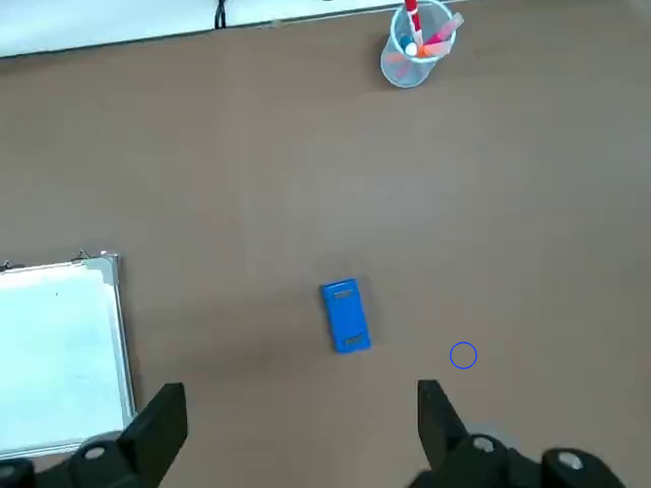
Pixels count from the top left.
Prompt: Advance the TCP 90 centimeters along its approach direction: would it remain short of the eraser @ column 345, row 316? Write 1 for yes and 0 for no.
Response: 0

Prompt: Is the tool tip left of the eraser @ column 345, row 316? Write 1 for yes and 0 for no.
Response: 1

